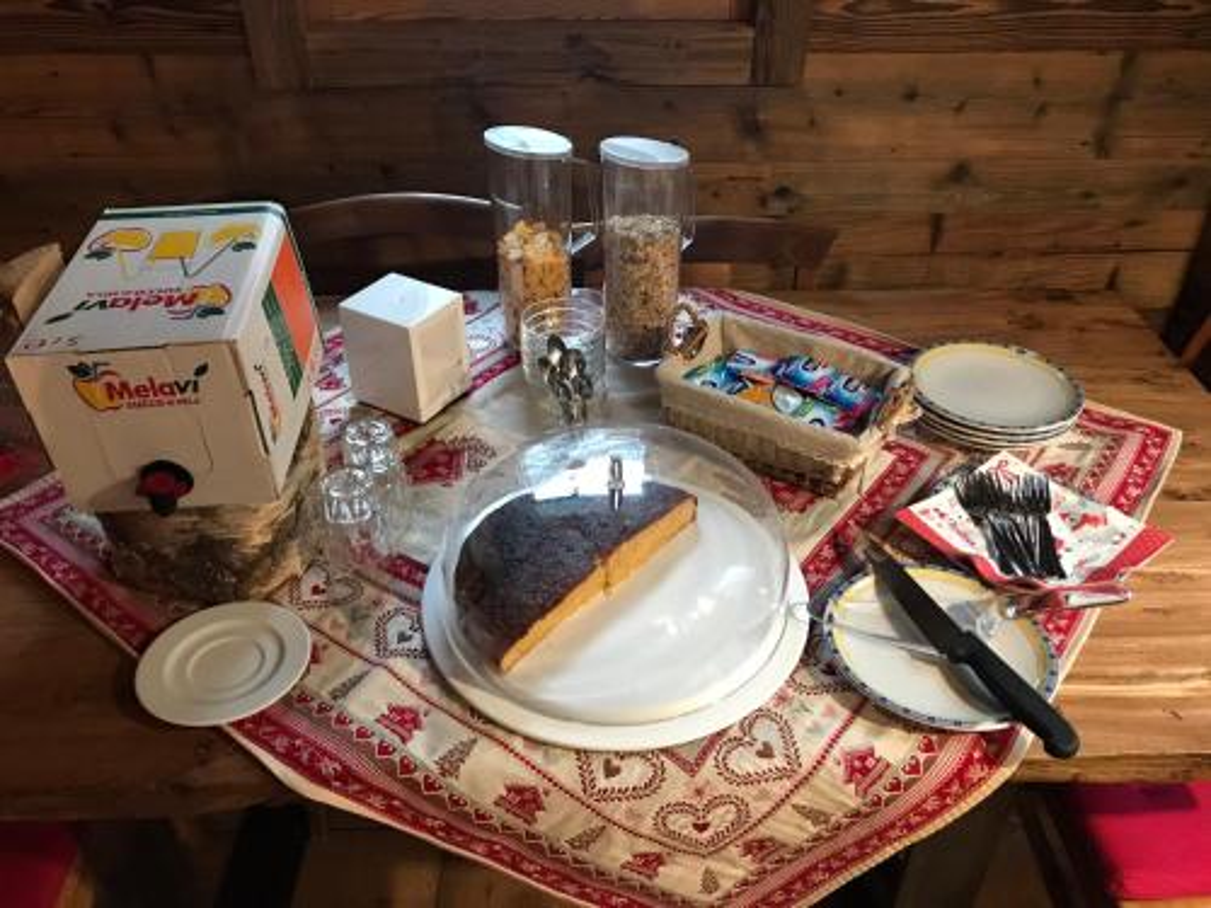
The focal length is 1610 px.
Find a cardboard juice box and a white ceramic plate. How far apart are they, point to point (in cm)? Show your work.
Cardboard juice box: at (173, 359), depth ≈ 122.4 cm
White ceramic plate: at (621, 676), depth ≈ 126.8 cm
Difference in the image plane ≈ 42.2 cm
Depth difference = 126.8 - 122.4 = 4.4 cm
Distance = √(difference in the image plane² + depth difference²) = √(42.2² + 4.4²) = 42.4 cm
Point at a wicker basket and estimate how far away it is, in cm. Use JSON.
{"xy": [771, 424], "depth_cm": 147.4}
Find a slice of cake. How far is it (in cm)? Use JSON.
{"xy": [558, 560], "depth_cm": 133.5}
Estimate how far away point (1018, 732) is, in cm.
125.4
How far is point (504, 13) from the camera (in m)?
1.887
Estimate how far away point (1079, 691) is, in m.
1.293
